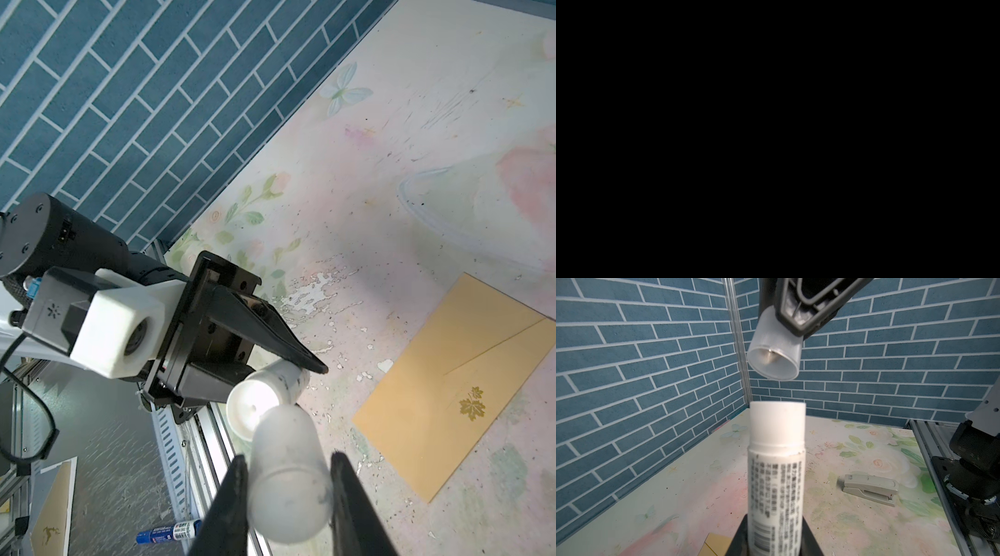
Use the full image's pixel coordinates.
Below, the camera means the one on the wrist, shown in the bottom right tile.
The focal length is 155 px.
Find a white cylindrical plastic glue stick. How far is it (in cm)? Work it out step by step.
Position in the image: (776, 470)
Endpoints: (747, 478), (804, 478)
Size in the image = 804 - 747 = 57 px
Real size ≈ 2.3 cm
Distance = focal length × real size / size in the image = 155 × 2.3 / 57 = 6.3 cm
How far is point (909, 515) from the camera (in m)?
0.313
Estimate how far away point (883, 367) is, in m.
0.544
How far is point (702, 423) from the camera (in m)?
0.653
